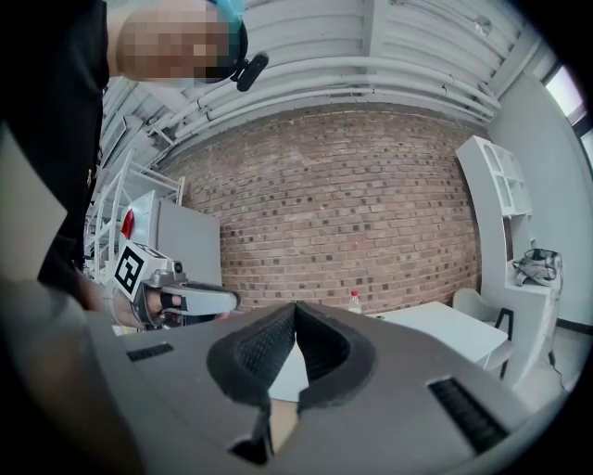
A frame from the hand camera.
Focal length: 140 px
Operator: Pixel (233, 229) and pixel (367, 269): which one is nearer to the camera?
Robot: Pixel (367, 269).
Operator: What's the depth to pixel (271, 166)? No need to be exact.
Robot: 105 centimetres.
Operator: What's the z-distance of pixel (300, 136) from the camera? No need to be exact.
Robot: 103 centimetres.
Operator: please estimate depth for pixel (286, 271)
No need to be exact.
Robot: 95 centimetres.
Operator: Is it the case that pixel (223, 242) is closer to the camera than pixel (351, 290)?
Robot: No.
